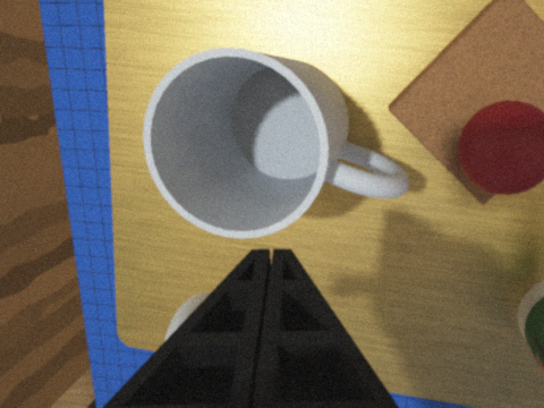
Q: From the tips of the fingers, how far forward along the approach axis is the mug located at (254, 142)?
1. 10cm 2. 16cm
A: 2
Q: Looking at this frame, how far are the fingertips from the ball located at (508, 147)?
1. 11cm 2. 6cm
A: 1
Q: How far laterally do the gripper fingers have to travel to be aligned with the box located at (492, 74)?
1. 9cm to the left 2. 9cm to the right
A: 2
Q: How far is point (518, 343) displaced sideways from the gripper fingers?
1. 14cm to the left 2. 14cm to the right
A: 2
